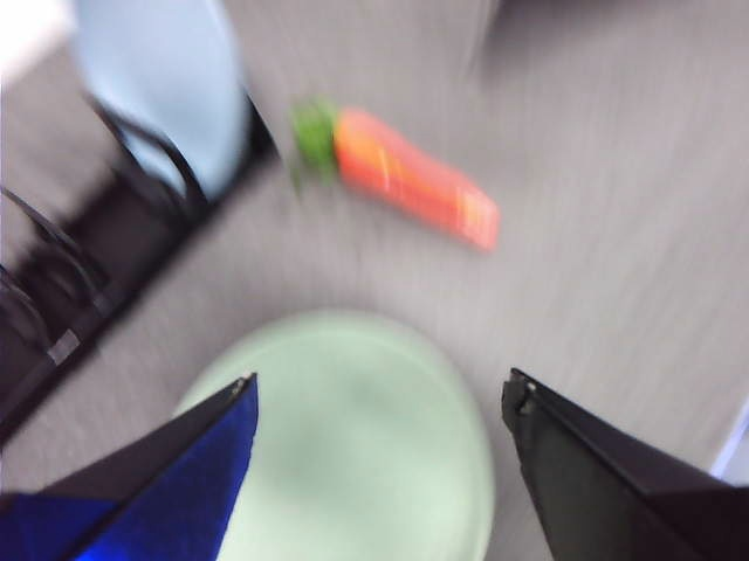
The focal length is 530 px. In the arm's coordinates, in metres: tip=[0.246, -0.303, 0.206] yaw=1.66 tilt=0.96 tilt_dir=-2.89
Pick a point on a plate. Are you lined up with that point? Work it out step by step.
Plate: pixel (364, 433)
Going straight down, the gripper lands at: (464, 521)
Offset right in the picture ≈ -0.057 m
Offset up in the picture ≈ 0.052 m
Picture right, in the arm's axes = (cos(yaw), sin(yaw)) = (cos(1.66), sin(1.66)) = (-0.089, 0.996)
Picture up, in the arm's axes = (-sin(yaw), cos(yaw)) = (-0.996, -0.089)
Move = offset right × picture right + offset up × picture up = -0.057 × (-0.089, 0.996) + 0.052 × (-0.996, -0.089) = (-0.047, -0.061) m
Target = tip + move = (0.246, -0.303) + (-0.047, -0.061) = (0.199, -0.364) m
Length of the move = √((-0.047)² + (-0.061)²) = 0.077 m
Lined up (within 0.02 m)? 0.077 ≥ 0.02, so no
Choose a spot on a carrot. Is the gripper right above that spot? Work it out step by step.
Carrot: pixel (416, 187)
Going straight down, the gripper lands at: (464, 521)
Offset right in the picture ≈ -0.014 m
Offset up in the picture ≈ 0.223 m
Picture right, in the arm's axes = (cos(yaw), sin(yaw)) = (cos(1.66), sin(1.66)) = (-0.089, 0.996)
Picture up, in the arm's axes = (-sin(yaw), cos(yaw)) = (-0.996, -0.089)
Move = offset right × picture right + offset up × picture up = -0.014 × (-0.089, 0.996) + 0.223 × (-0.996, -0.089) = (-0.221, -0.034) m
Target = tip + move = (0.246, -0.303) + (-0.221, -0.034) = (0.025, -0.337) m
Length of the move = √((-0.221)² + (-0.034)²) = 0.224 m
Lined up (within 0.02 m)? 0.224 ≥ 0.02, so no
